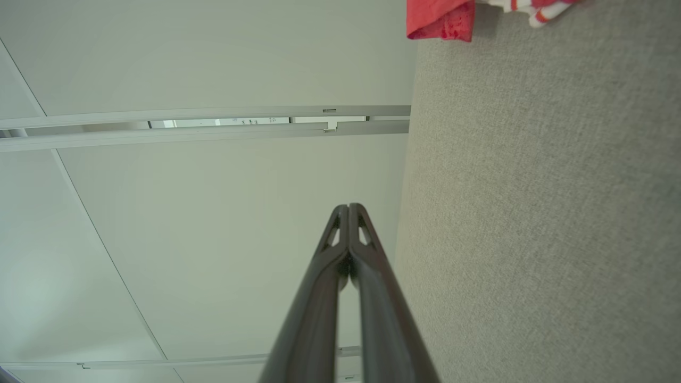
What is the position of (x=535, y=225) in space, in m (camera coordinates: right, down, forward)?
(0.121, 0.023, 0.159)

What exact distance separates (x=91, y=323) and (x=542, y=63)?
57.34 inches

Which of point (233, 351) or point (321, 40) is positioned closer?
point (321, 40)

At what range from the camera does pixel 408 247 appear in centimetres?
40.9

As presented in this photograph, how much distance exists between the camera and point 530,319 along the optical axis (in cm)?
16.5

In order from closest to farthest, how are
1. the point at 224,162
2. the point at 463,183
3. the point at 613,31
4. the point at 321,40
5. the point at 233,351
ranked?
the point at 613,31, the point at 463,183, the point at 321,40, the point at 224,162, the point at 233,351

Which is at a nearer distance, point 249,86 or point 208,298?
point 249,86

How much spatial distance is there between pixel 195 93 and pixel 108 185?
376mm

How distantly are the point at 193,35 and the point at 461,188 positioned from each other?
0.67 m

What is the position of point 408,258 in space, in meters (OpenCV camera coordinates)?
(0.110, 0.110, 0.418)

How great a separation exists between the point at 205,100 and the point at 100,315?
92.8 cm

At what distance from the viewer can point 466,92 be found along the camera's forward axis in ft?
0.74

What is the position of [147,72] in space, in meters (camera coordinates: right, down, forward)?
(-0.460, -0.282, 0.618)

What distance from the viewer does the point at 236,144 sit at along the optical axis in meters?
0.70

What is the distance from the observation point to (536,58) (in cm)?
15.3

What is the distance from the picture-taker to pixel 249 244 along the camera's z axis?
2.791 ft

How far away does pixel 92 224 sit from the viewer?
772 mm

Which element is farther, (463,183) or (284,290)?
(284,290)

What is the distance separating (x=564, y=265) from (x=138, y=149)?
0.86 metres

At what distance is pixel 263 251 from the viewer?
34.23 inches

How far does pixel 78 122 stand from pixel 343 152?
2.262ft

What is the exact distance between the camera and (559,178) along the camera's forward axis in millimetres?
142

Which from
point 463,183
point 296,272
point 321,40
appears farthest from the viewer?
point 296,272
